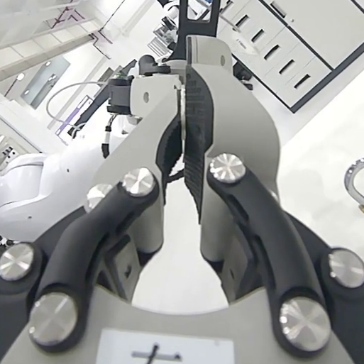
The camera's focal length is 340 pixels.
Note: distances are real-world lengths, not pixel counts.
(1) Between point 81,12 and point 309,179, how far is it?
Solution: Approximately 678 cm.
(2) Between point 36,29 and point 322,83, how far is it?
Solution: Approximately 568 cm.
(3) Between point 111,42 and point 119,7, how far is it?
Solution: Approximately 63 cm.
